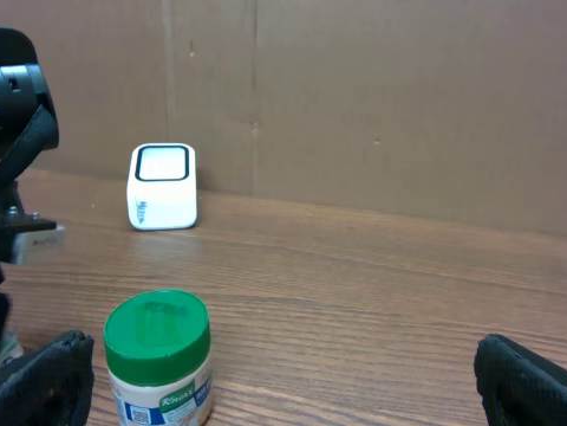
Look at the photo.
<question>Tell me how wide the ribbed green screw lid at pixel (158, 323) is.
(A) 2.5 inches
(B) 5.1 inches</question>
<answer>(A) 2.5 inches</answer>
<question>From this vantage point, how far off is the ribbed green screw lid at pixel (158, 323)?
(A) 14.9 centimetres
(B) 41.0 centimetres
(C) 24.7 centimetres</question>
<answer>(C) 24.7 centimetres</answer>
